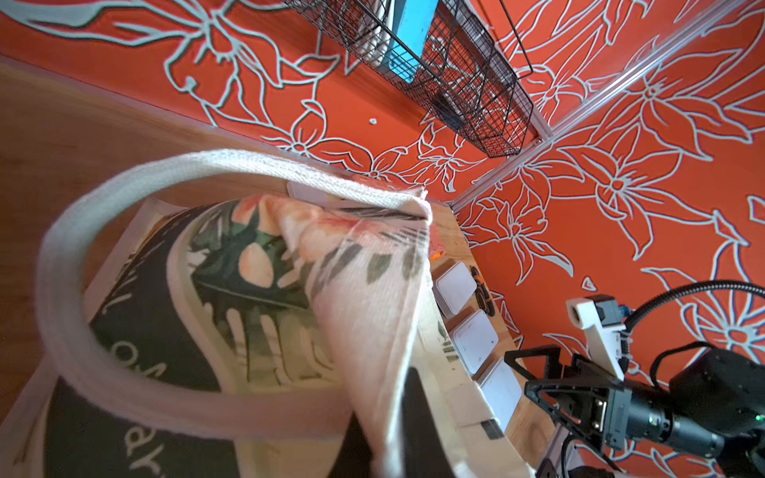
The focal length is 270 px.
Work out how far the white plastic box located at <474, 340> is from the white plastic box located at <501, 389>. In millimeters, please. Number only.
116

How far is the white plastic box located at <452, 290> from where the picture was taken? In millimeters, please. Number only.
691

